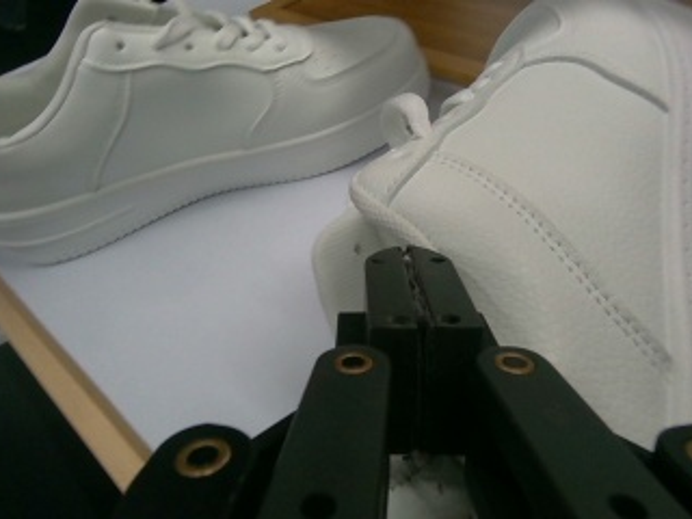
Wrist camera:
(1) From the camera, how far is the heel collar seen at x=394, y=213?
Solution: 11.9 cm from the camera.
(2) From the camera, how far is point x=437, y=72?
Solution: 34.3 cm from the camera.
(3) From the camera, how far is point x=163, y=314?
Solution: 24.2 cm from the camera.
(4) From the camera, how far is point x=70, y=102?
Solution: 22.2 cm from the camera.
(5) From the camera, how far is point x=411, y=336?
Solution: 7.5 cm from the camera.
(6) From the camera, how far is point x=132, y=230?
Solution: 28.2 cm from the camera.
